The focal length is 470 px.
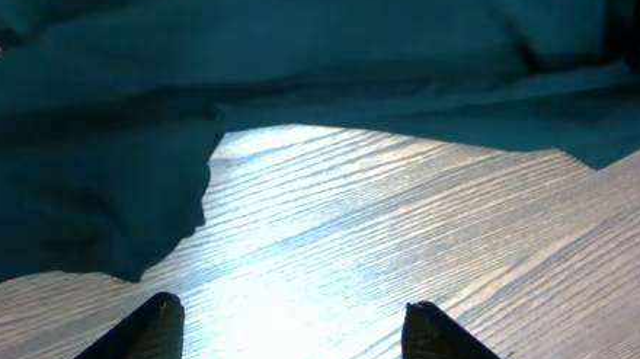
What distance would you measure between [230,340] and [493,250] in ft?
0.68

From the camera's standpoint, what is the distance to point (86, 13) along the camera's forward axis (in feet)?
0.80

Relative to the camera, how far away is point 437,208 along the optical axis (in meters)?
0.35

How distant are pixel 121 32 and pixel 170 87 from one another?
40mm

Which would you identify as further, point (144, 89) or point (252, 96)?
point (252, 96)

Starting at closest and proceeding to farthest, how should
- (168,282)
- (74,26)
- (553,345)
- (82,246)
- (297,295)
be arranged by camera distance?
1. (74,26)
2. (82,246)
3. (168,282)
4. (297,295)
5. (553,345)

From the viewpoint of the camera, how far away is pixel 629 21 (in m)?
0.35

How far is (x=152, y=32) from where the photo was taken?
0.25m

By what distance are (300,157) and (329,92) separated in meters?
0.05

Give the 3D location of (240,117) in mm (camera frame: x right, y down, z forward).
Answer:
(-48, -38, 280)

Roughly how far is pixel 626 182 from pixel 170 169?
36.0 cm

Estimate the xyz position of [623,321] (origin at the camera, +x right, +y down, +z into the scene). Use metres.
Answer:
(0.266, 0.125, 0.434)

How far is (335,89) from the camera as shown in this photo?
29.8 cm

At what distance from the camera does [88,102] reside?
25.5 cm

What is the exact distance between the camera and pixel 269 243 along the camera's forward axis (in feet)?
1.02

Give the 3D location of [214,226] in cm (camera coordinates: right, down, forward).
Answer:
(-6.7, 2.9, 29.8)

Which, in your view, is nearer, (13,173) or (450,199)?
(13,173)

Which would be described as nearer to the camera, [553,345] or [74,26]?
[74,26]

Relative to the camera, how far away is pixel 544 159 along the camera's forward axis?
367mm

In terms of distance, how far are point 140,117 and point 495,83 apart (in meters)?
0.23

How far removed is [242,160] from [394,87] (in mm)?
109

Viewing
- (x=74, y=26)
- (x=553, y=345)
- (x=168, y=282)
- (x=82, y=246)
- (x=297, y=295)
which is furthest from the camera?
(x=553, y=345)

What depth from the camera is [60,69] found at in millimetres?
242
